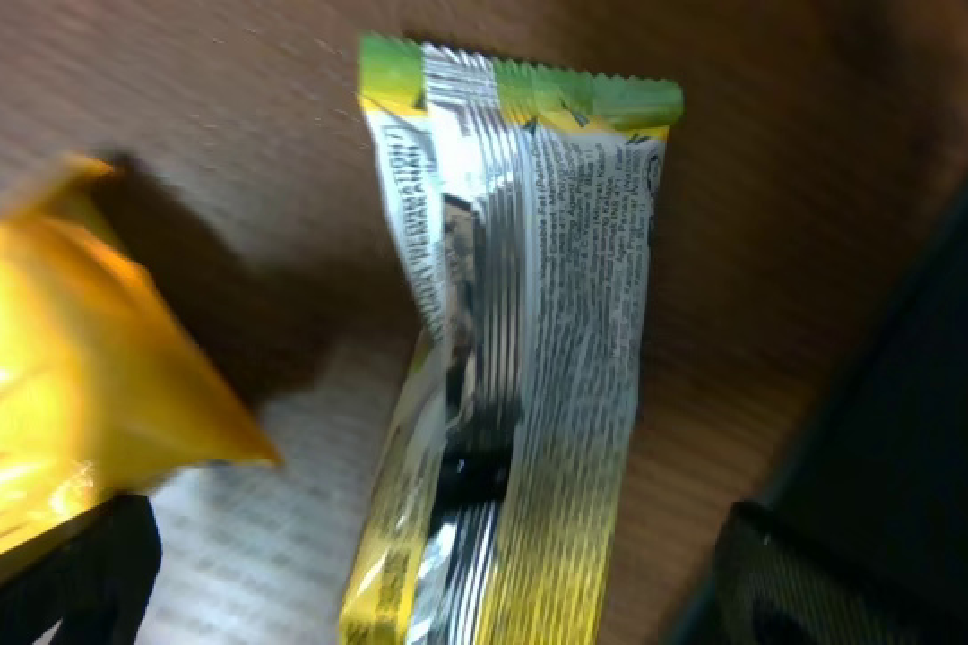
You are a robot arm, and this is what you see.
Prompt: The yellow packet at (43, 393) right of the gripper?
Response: Nope.

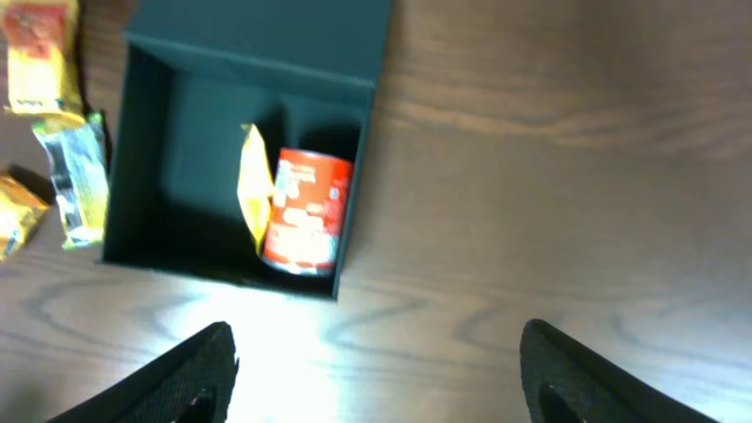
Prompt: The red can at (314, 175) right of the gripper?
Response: Nope.

